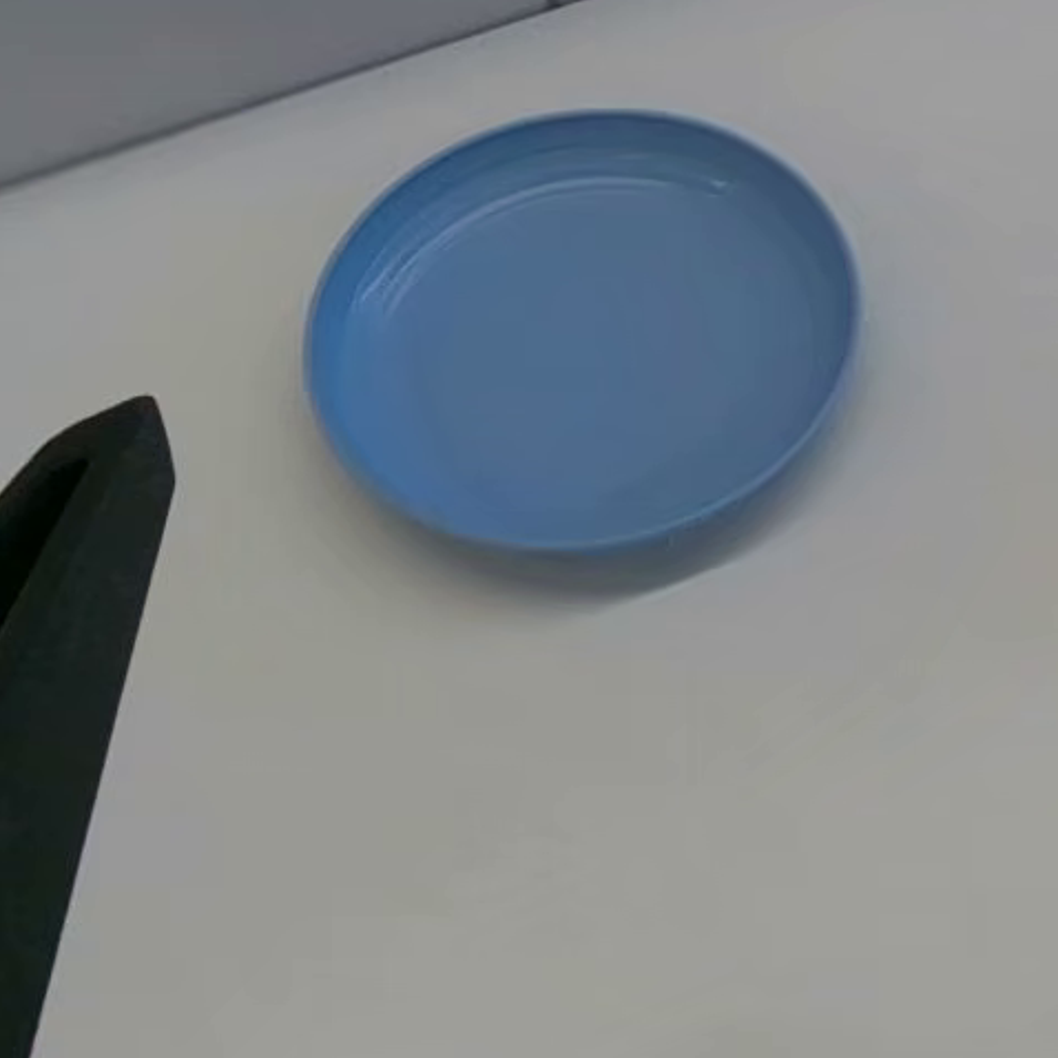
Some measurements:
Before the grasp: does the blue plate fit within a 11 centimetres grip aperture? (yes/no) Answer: No
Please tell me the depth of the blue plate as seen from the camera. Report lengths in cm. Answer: Around 54.7 centimetres
